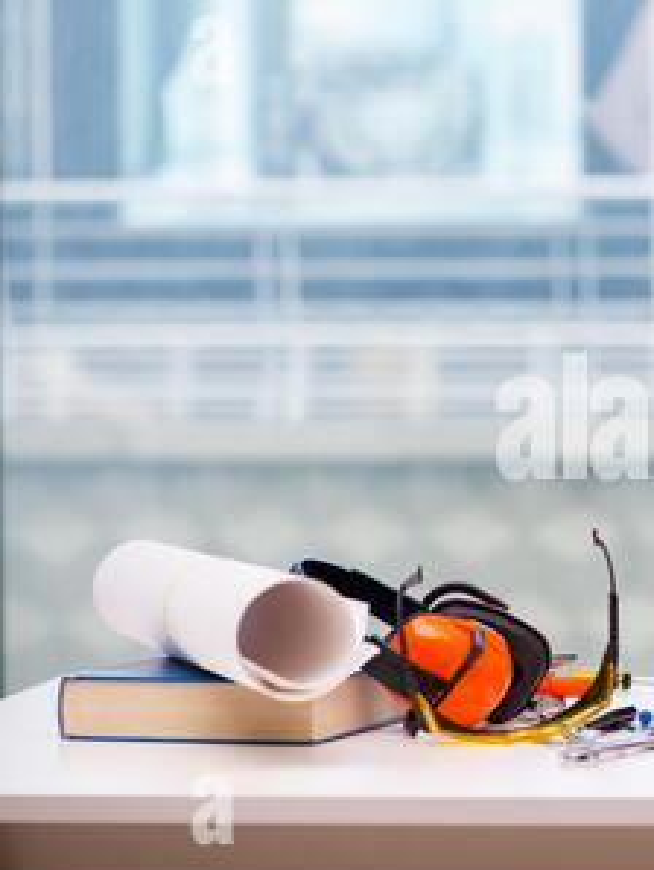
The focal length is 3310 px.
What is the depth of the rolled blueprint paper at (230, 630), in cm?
240.0
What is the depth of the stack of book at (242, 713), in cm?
241.2
